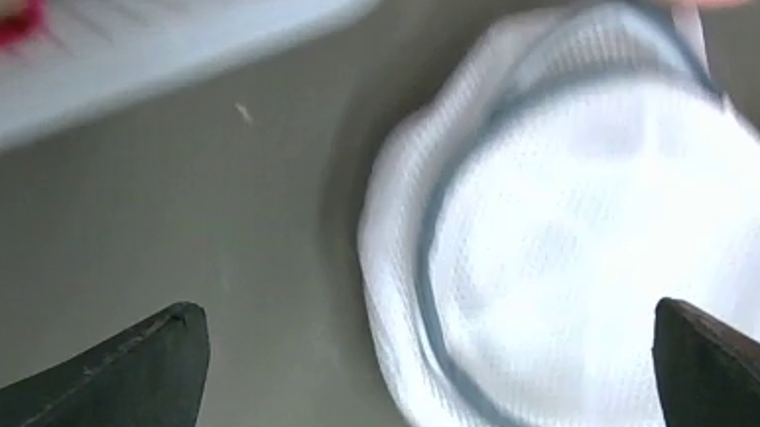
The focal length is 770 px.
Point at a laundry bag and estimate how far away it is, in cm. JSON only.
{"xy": [579, 182], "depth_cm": 30.1}
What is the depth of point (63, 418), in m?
0.093
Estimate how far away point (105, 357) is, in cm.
11.3
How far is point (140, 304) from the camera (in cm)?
28.8
